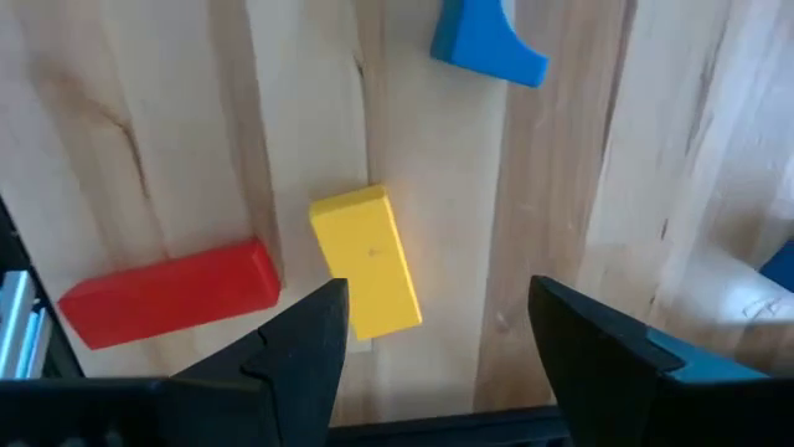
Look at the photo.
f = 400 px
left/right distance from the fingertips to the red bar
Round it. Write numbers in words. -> Left ten centimetres.
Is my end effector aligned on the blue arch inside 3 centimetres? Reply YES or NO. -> NO.
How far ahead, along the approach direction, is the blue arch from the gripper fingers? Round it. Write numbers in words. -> Four centimetres.
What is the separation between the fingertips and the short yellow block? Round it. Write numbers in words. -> Five centimetres.
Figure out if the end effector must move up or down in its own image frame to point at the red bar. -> Down.
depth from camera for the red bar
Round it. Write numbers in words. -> Sixteen centimetres.
